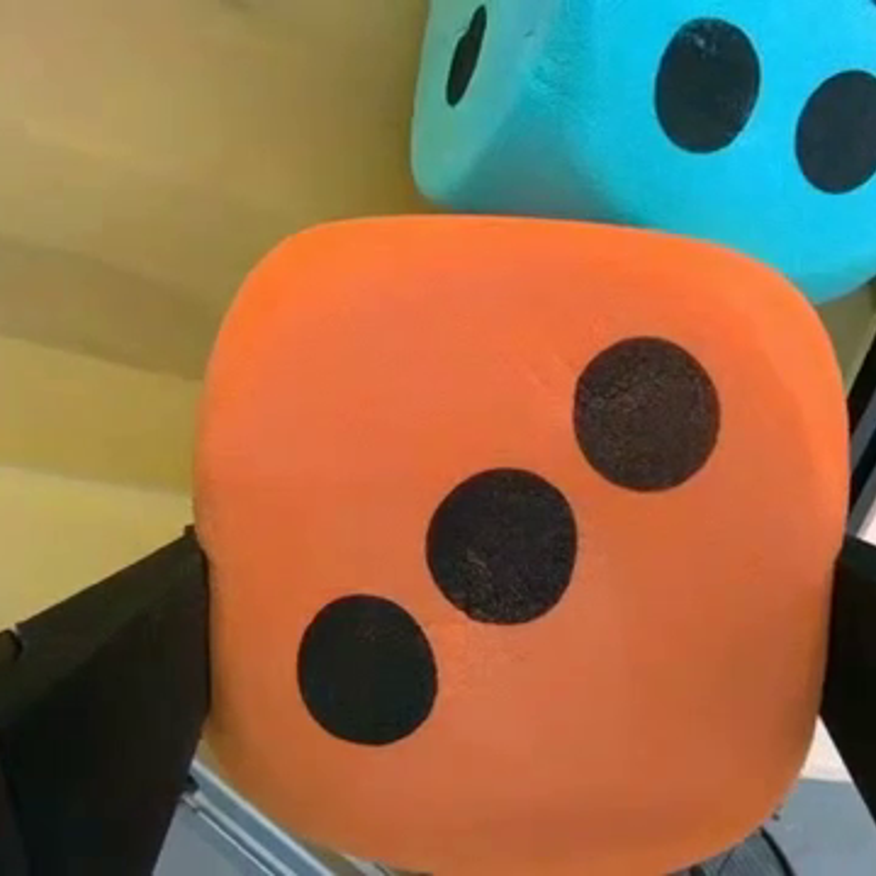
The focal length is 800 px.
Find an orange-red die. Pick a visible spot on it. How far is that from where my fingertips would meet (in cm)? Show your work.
Where the fingertips would meet: at (527, 568), depth ≈ 10.9 cm
Orange-red die: at (519, 483), depth ≈ 9.1 cm
Ahead = object depth - fingertip depth = 9.1 - 10.9 = -1.8 cm
Right of the fingertips ≈ -0.3 cm
Down from the fingertips ≈ -1.3 cm
Total distance = √(ahead² + right² + down²) = √((-1.8)² + (-0.3)² + (-1.3)²) = 2.2 cm
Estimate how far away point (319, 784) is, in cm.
9.4
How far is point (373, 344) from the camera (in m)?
0.091
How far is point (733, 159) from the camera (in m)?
0.116
